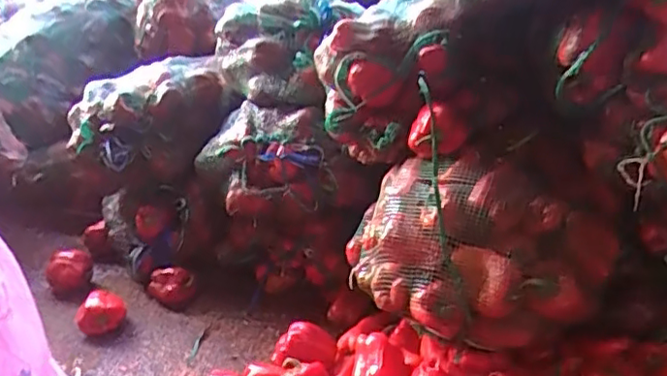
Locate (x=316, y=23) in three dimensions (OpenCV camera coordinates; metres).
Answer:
(-0.036, -0.346, 1.305)

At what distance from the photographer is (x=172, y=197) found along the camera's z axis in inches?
58.38

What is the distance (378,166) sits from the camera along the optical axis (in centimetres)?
117.3

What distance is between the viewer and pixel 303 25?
52.15 inches

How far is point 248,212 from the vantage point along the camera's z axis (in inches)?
54.00

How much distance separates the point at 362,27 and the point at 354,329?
23.28 inches

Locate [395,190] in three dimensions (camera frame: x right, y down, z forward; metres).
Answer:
(0.105, 0.004, 1.056)

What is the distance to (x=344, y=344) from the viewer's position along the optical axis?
1216 millimetres

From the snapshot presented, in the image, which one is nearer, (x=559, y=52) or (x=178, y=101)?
(x=559, y=52)

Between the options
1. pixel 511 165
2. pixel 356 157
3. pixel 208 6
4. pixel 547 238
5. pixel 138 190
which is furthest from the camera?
pixel 208 6

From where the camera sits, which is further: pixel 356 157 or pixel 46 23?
pixel 46 23

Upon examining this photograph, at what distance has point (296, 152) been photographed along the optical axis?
1287 mm

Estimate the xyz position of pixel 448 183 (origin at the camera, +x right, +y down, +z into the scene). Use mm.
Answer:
(191, -7, 1030)

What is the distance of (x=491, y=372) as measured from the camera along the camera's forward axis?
0.971 m

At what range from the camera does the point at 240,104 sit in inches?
54.87

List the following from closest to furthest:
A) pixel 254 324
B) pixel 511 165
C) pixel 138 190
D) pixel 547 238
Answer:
pixel 547 238 < pixel 511 165 < pixel 254 324 < pixel 138 190

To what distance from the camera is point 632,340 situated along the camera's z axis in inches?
39.69

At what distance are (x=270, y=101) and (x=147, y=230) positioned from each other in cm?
46.2

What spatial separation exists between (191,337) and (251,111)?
49.9 centimetres

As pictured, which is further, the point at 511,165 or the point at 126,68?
the point at 126,68

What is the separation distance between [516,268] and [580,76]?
0.369 m

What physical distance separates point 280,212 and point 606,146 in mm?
669

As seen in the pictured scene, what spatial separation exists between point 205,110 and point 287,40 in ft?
0.938
